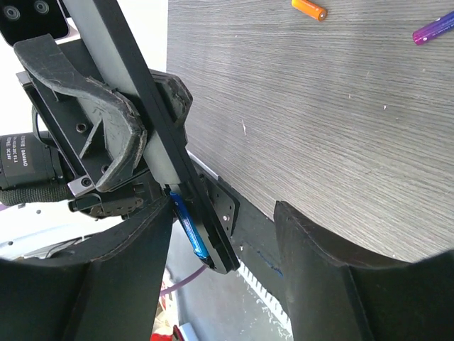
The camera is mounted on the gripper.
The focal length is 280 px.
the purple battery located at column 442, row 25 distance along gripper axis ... 0.105 meters.
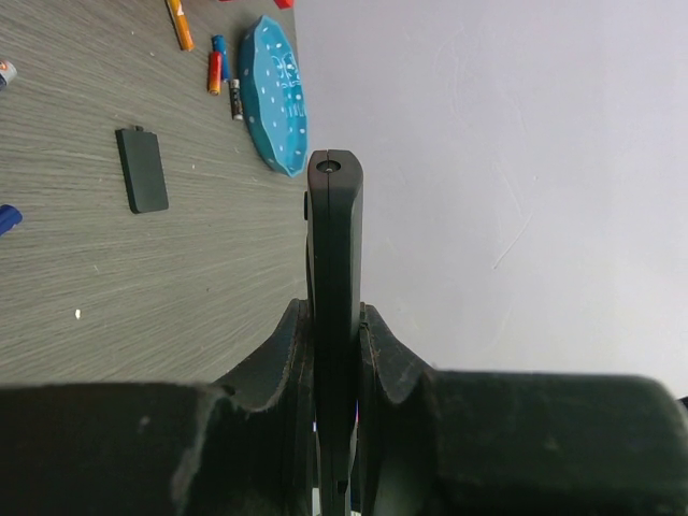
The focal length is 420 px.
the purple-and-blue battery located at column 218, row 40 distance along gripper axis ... 0.352 meters.
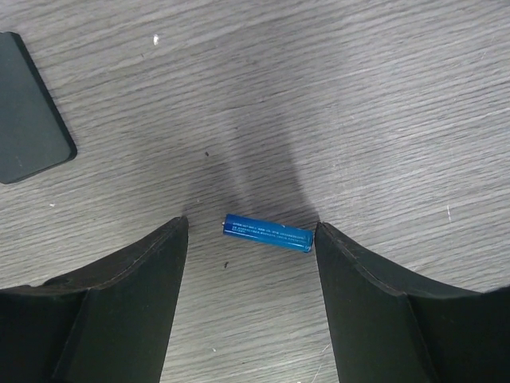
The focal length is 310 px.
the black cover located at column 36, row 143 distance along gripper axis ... 0.022 meters.
